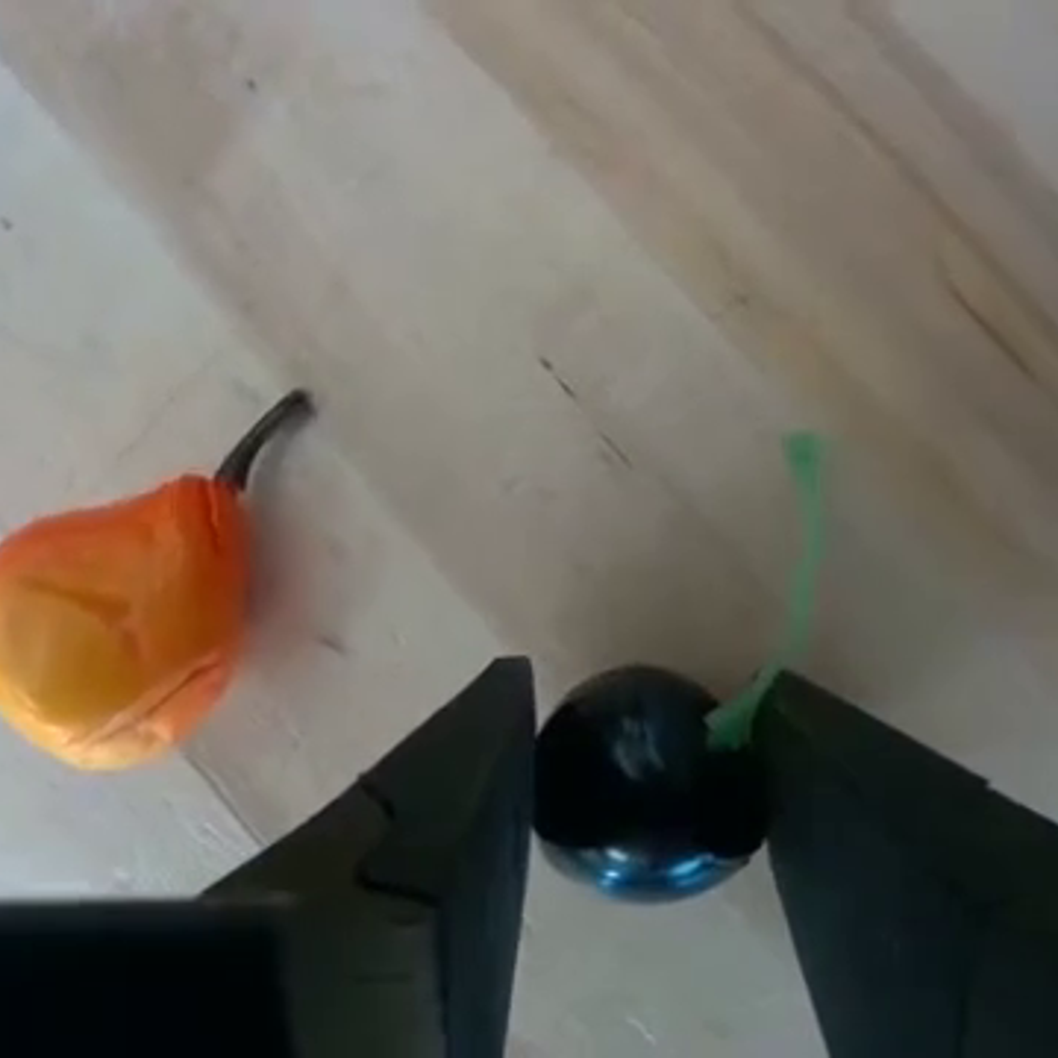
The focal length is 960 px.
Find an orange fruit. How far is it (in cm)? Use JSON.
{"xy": [104, 621], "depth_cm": 10.1}
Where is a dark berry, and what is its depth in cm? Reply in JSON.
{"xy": [636, 780], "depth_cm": 9.5}
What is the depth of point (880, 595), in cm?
10.7
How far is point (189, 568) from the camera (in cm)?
10.6
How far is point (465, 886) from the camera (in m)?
0.067
